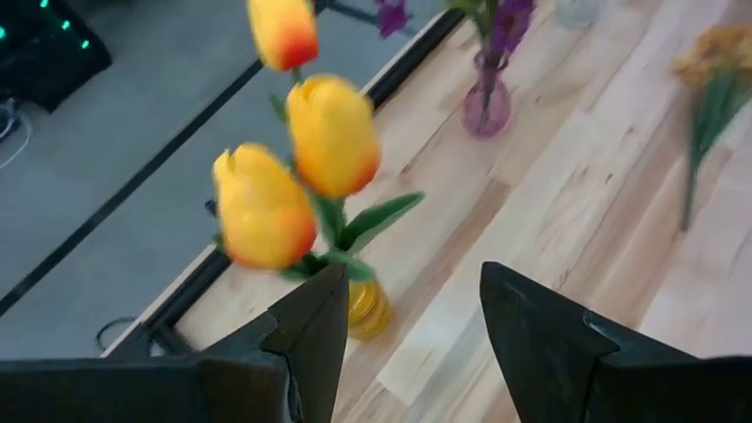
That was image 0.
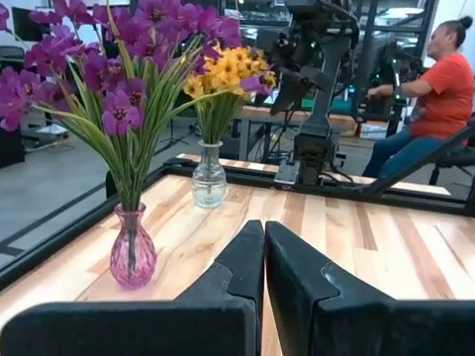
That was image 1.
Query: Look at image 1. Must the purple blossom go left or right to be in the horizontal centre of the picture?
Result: right
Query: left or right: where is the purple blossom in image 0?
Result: right
